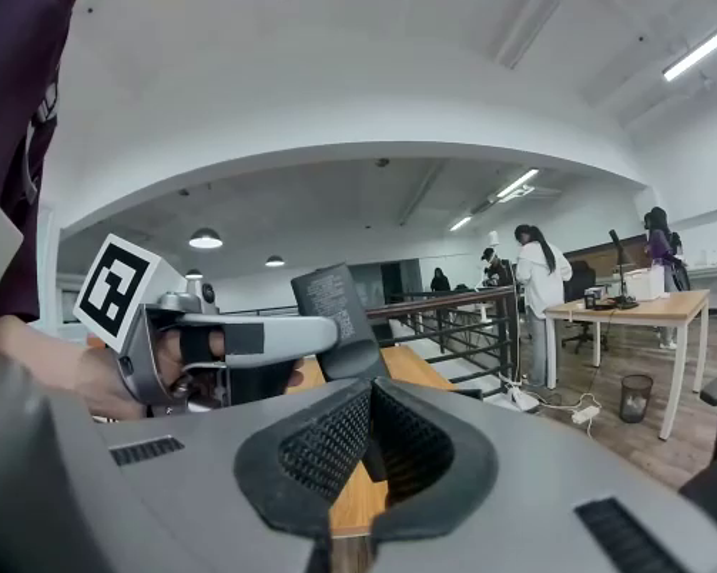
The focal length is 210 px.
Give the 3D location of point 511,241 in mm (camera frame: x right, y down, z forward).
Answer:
(4342, -1230, 5233)

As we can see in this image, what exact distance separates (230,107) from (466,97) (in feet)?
7.071

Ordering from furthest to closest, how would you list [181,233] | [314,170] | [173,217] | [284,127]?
1. [181,233]
2. [173,217]
3. [314,170]
4. [284,127]

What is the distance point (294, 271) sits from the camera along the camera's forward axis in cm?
645.3

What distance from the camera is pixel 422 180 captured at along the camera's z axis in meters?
4.242

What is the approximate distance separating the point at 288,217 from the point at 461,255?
536.6 cm

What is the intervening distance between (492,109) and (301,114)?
1.759m

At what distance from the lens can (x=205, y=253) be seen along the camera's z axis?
6.407 metres

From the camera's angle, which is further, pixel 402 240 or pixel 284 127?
pixel 402 240

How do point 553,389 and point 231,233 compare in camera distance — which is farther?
point 231,233

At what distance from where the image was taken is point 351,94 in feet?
4.602

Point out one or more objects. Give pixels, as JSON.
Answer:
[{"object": "held remote", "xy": [335, 307]}]

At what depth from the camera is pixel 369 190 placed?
178.62 inches

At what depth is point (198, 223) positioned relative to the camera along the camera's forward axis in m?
4.856

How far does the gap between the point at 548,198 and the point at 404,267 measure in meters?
4.437

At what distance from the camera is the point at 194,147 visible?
4.476 ft

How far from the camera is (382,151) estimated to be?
4.939ft

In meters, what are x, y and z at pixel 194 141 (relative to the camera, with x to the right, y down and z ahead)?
(-1.422, -1.197, 1.365)
